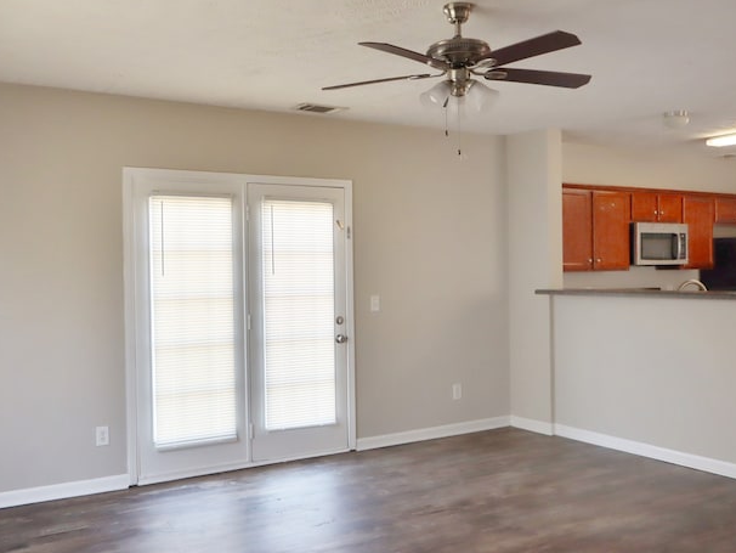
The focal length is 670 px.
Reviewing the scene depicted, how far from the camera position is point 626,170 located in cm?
668

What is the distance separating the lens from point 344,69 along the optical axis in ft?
12.4

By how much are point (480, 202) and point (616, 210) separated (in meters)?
1.54

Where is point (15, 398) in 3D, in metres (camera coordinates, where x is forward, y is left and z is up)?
(3.94, 2.08, -0.72)

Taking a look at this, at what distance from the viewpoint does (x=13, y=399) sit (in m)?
3.94

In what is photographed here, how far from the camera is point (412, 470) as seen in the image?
4.55 meters

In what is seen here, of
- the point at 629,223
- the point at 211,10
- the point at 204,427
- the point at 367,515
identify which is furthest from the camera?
the point at 629,223

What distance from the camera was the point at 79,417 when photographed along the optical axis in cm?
412

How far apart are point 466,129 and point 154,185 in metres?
2.57

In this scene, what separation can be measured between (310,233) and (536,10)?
242 centimetres

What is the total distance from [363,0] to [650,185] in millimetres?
4989

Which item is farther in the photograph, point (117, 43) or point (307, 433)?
point (307, 433)

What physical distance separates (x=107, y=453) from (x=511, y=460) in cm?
273

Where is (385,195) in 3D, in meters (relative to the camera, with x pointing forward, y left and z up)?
(5.25, -0.14, 0.64)

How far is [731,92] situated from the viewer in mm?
4443

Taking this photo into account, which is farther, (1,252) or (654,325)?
(654,325)

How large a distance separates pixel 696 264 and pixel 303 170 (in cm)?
438

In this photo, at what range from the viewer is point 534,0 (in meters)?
2.82

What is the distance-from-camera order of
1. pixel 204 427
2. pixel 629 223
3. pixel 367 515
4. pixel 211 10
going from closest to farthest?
1. pixel 211 10
2. pixel 367 515
3. pixel 204 427
4. pixel 629 223

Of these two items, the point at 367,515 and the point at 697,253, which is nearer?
the point at 367,515

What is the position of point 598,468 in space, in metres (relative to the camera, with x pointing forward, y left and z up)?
(4.54, -1.56, -1.30)

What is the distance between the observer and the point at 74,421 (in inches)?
162

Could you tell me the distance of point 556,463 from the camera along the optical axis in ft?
15.3
